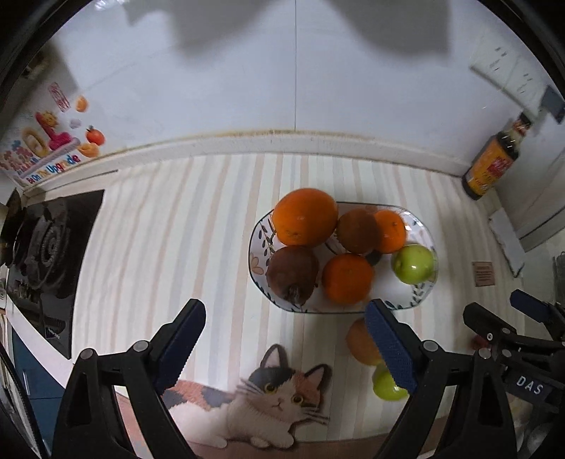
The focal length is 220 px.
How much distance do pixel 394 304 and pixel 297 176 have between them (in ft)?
0.83

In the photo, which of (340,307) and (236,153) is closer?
(340,307)

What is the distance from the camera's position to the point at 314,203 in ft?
0.80

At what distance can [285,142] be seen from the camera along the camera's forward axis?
357 mm

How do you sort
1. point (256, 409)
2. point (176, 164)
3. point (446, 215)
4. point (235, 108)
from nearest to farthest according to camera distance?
point (256, 409), point (235, 108), point (446, 215), point (176, 164)

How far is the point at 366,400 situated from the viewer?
22.1cm

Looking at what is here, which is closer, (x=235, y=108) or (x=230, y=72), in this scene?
(x=230, y=72)

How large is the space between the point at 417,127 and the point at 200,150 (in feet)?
1.34

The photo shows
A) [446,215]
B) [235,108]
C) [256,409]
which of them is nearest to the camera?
[256,409]

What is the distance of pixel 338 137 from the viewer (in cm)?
34.3

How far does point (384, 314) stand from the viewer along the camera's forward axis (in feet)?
0.30

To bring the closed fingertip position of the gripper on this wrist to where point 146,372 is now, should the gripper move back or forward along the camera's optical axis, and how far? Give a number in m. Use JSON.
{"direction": "back", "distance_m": 0.077}

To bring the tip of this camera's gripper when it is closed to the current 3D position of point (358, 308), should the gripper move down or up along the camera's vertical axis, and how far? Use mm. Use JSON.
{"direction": "down", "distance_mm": 52}

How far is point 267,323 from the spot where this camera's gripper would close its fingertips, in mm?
160

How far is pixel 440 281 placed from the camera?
0.28 meters

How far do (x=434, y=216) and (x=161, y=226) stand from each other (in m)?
0.49

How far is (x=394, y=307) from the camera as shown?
246 mm

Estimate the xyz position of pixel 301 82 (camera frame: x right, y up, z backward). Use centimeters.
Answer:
(2.4, 22.8, -25.3)

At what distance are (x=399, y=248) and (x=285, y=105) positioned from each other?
27.4 cm

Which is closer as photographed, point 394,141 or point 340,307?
point 340,307

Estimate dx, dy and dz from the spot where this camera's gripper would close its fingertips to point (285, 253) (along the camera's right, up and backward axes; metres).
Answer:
(0.001, 0.020, -0.110)

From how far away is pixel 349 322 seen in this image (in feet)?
0.88

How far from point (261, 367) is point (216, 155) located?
37.3 centimetres

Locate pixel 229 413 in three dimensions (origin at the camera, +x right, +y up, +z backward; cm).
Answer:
(-7.5, -23.7, -21.8)

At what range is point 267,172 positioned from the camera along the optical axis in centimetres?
36.6

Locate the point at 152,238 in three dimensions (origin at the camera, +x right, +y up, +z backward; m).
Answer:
(-0.227, 0.003, -0.323)

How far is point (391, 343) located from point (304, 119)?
0.35 metres
